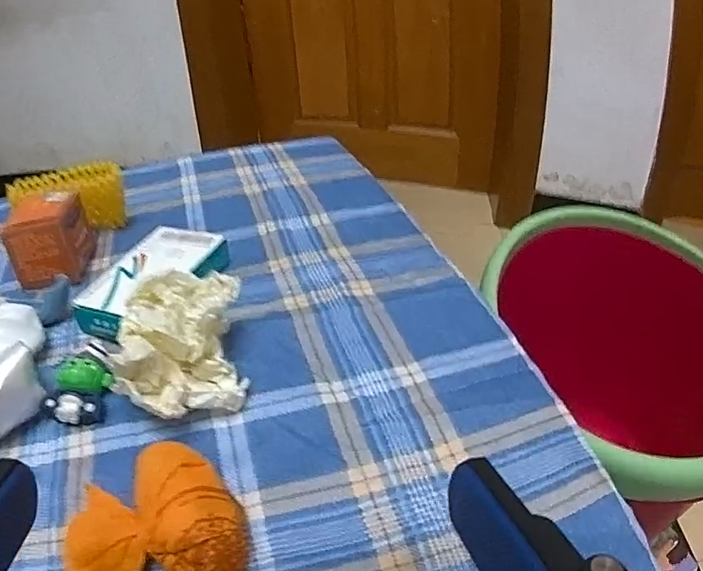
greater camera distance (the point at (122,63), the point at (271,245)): The point at (122,63).
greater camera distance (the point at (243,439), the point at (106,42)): The point at (106,42).
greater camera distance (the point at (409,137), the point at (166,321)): The point at (409,137).
